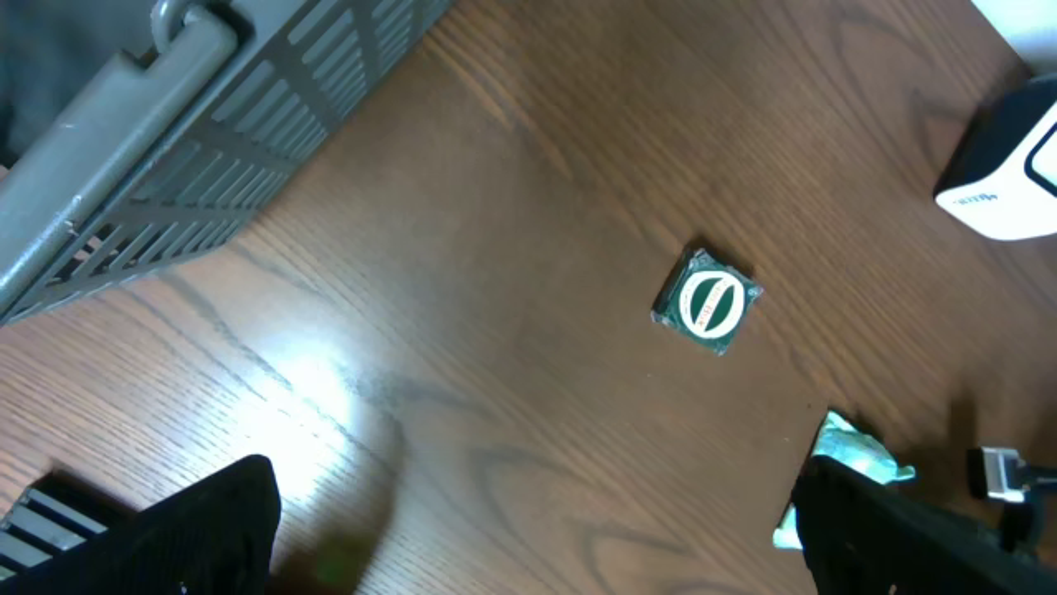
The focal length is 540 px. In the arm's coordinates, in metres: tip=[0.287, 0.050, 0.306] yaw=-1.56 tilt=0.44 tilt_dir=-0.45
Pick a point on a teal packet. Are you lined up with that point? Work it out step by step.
Teal packet: pixel (706, 298)
Where the gripper would land: (443, 315)
Error right in the picture ≈ 0.197 m
Error up in the picture ≈ 0.016 m
Picture right, in the arm's axes = (cos(yaw), sin(yaw)) = (cos(-1.56), sin(-1.56)) = (0.011, -1.000)
Picture up, in the arm's axes = (-sin(yaw), cos(yaw)) = (1.000, 0.011)
Move = error right × picture right + error up × picture up = 0.197 × (0.011, -1.000) + 0.016 × (1.000, 0.011) = (0.018, -0.197) m
Target = tip + move = (0.287, 0.050) + (0.018, -0.197) = (0.305, -0.147) m
Distance to move = √(0.018² + (-0.197)²) = 0.198 m
Lined up (within 0.02 m)? 0.198 ≥ 0.02, so no
